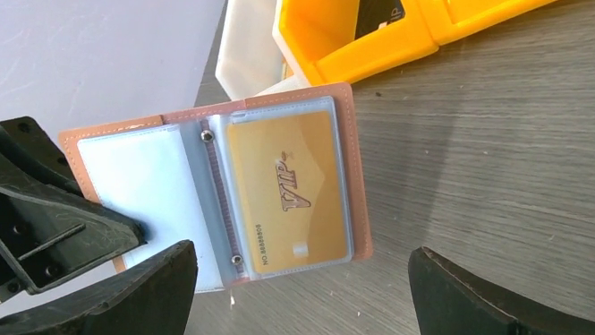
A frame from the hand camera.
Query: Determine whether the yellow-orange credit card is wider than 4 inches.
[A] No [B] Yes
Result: A
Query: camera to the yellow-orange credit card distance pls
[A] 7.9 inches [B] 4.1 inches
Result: A
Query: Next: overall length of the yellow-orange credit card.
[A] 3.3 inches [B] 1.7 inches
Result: A
